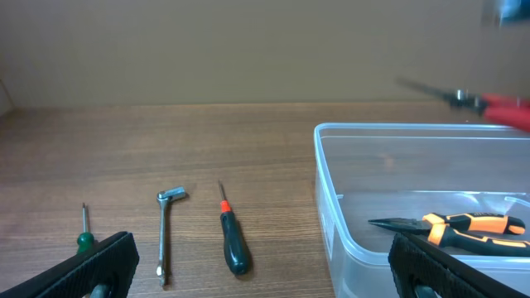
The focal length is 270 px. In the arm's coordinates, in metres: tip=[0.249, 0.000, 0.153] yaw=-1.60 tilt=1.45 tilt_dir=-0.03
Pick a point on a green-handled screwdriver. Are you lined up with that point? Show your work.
Green-handled screwdriver: at (85, 239)
Spot straight below the gripper: below the picture
Gap right in the picture ≈ -0.192 m
Gap up in the picture ≈ 0.123 m
Picture right, in the arm's axes = (cos(yaw), sin(yaw)) = (cos(-1.60), sin(-1.60)) = (-0.029, -1.000)
Picture up, in the arm's axes = (-sin(yaw), cos(yaw)) = (1.000, -0.029)
Move = gap right * picture right + gap up * picture up = -0.192 * (-0.029, -1.000) + 0.123 * (1.000, -0.029) = (0.129, 0.188) m
Goal = tip + move = (0.249, 0.000) + (0.129, 0.188) = (0.378, 0.188) m
Length of the move = sqrt(0.129^2 + 0.188^2) = 0.228 m
Lined up (within 0.02 m)? 0.228 >= 0.02, so no
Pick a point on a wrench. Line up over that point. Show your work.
Wrench: at (168, 195)
Spot straight below the gripper: below the picture
Gap right in the picture ≈ -0.126 m
Gap up in the picture ≈ 0.196 m
Picture right, in the arm's axes = (cos(yaw), sin(yaw)) = (cos(-1.60), sin(-1.60)) = (-0.029, -1.000)
Picture up, in the arm's axes = (-sin(yaw), cos(yaw)) = (1.000, -0.029)
Move = gap right * picture right + gap up * picture up = -0.126 * (-0.029, -1.000) + 0.196 * (1.000, -0.029) = (0.200, 0.120) m
Goal = tip + move = (0.249, 0.000) + (0.200, 0.120) = (0.449, 0.120) m
Length of the move = sqrt(0.200^2 + 0.120^2) = 0.233 m
Lined up already (within 0.02 m)? 0.233 >= 0.02, so no
